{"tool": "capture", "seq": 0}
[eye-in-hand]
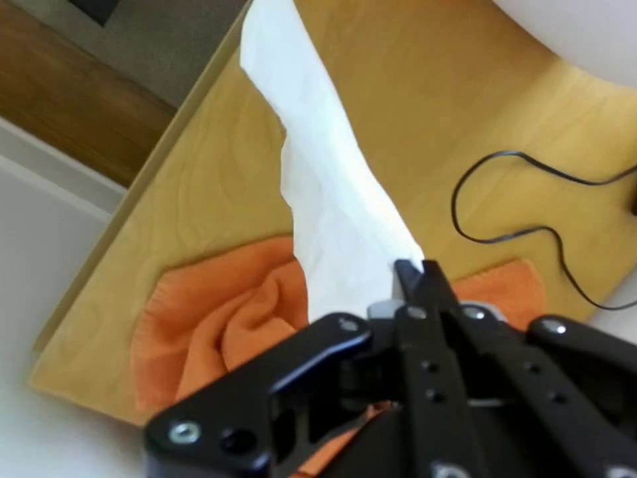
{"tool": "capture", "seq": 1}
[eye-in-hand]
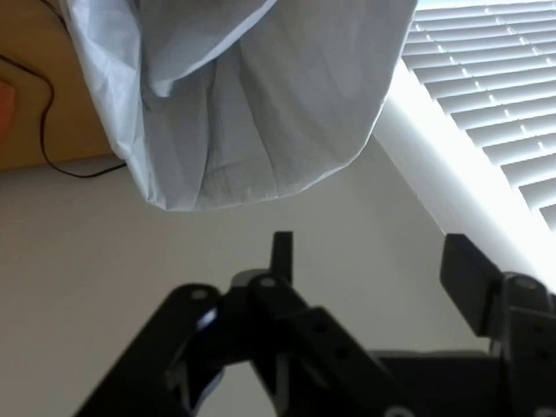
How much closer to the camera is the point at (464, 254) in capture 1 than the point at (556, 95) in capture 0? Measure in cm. 30.6 cm
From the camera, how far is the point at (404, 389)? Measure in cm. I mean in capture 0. 9.1 cm
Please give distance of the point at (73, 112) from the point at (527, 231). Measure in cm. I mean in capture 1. 66.9 cm
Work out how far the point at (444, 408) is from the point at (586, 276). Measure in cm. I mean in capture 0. 53.6 cm
